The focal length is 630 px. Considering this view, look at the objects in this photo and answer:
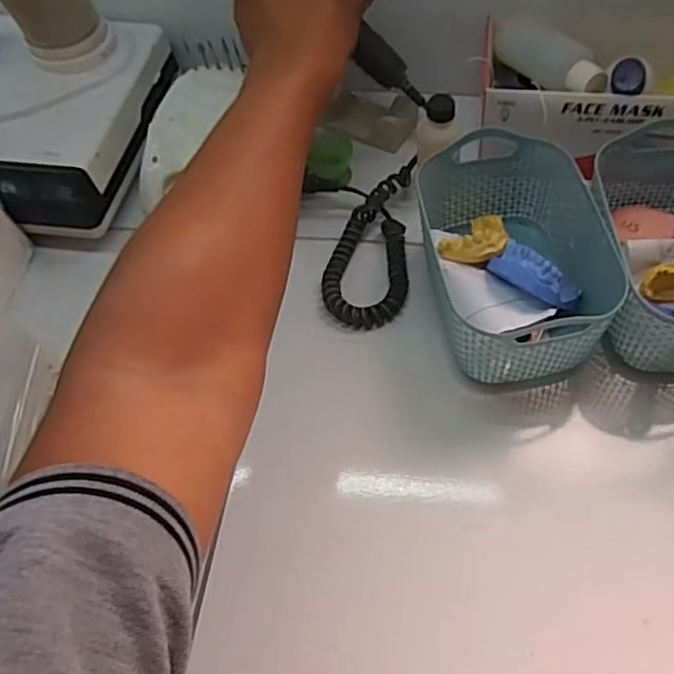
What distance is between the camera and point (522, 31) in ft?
1.721

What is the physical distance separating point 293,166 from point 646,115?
29.1cm

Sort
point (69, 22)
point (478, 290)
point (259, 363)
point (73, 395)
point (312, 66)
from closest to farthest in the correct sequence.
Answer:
point (73, 395)
point (259, 363)
point (312, 66)
point (478, 290)
point (69, 22)

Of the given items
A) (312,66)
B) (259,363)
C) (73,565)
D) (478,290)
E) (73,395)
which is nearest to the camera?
(73,565)

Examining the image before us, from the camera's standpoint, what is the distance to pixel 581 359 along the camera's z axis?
0.424 metres

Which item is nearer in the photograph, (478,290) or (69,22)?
(478,290)

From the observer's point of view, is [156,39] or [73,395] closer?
[73,395]

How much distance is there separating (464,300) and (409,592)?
0.715 ft

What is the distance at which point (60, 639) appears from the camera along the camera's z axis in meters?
0.195

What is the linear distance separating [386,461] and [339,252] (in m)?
0.173

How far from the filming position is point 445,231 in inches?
20.08

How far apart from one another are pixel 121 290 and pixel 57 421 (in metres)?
0.063

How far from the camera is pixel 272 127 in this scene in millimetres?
370

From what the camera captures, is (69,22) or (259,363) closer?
(259,363)

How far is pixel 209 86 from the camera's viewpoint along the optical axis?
542mm

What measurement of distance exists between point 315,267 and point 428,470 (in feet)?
0.601

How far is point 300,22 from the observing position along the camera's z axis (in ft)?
1.389

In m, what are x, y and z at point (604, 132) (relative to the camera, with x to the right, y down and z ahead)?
(0.217, -0.164, 0.490)

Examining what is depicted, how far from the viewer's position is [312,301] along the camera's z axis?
0.501 metres

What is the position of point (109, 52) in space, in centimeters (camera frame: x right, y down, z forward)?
(-18.6, -23.9, 57.9)

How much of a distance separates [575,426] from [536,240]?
0.157 meters

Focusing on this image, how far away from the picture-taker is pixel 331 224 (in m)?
0.527

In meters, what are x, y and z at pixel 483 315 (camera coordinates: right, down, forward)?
(0.106, -0.015, 0.440)
